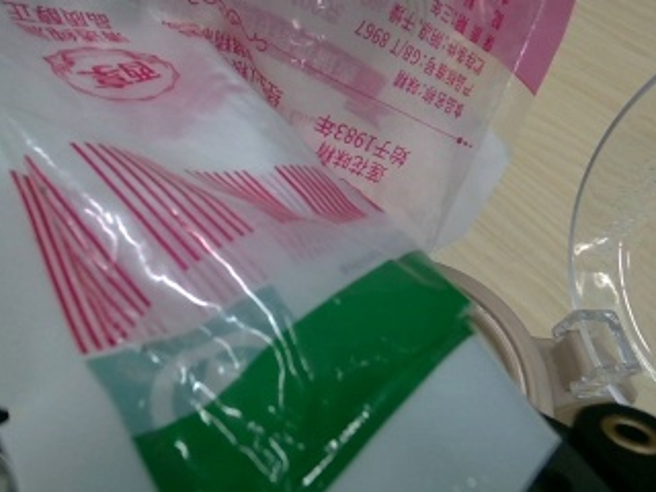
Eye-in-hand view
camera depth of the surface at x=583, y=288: 24 cm.
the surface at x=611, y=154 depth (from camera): 29 cm.
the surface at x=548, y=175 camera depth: 28 cm.
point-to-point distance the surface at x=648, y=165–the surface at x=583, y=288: 11 cm.
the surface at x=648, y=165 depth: 28 cm.
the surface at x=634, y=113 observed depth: 31 cm.
